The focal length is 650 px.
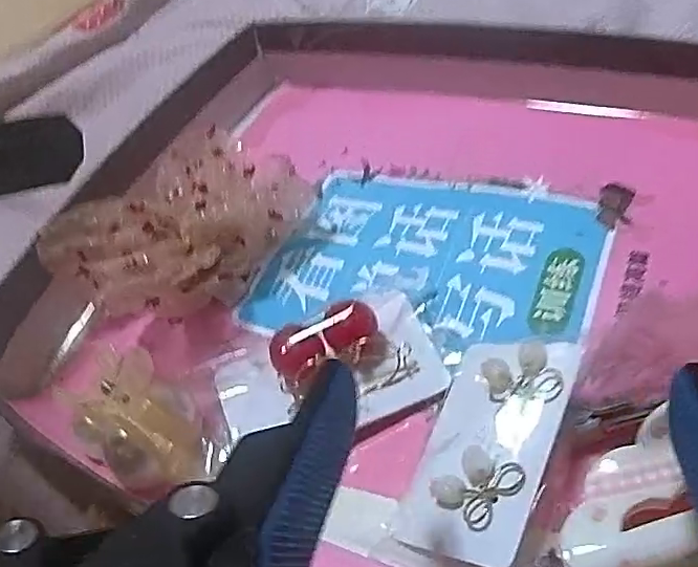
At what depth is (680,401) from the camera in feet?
0.341

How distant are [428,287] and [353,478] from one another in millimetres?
70

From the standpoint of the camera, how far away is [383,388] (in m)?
0.191

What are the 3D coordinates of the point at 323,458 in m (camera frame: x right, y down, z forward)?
(-0.005, 0.028, 0.102)

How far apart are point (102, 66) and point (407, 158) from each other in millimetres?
238

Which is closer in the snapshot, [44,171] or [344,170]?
[44,171]

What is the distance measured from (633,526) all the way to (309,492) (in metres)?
0.075

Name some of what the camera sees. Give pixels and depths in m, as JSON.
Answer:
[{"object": "box", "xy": [548, 53], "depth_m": 0.252}, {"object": "white hair clip", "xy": [655, 500], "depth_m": 0.126}]

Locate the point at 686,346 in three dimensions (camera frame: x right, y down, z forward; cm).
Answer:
(8.1, 1.7, 14.1)

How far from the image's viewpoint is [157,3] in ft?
1.492

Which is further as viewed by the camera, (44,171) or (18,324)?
(18,324)

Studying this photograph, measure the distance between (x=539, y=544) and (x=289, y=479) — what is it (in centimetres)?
8.4

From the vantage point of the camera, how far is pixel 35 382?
24.1 cm

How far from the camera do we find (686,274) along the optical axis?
189 mm

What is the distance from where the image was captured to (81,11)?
1.870ft

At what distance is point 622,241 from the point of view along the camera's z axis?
0.204m

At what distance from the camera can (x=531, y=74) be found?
0.856 ft

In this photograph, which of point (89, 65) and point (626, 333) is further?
point (89, 65)
